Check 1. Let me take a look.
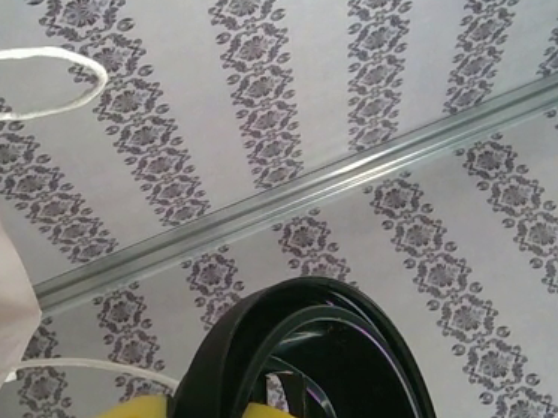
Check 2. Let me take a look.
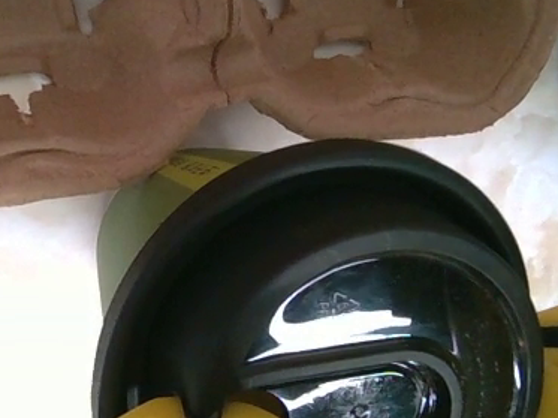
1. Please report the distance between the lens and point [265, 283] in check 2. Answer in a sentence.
From where the picture was taken, point [265, 283] in check 2 is about 8.6 cm away.
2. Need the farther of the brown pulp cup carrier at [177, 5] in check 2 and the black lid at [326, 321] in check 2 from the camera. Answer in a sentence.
Of the two, the brown pulp cup carrier at [177, 5] in check 2 and the black lid at [326, 321] in check 2, the farther is the brown pulp cup carrier.
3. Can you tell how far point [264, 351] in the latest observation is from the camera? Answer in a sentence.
The z-distance from the camera to point [264, 351] in the latest observation is 9.2 cm.
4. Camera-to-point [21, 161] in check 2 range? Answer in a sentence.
Measured from the camera, point [21, 161] in check 2 is 13.8 cm away.
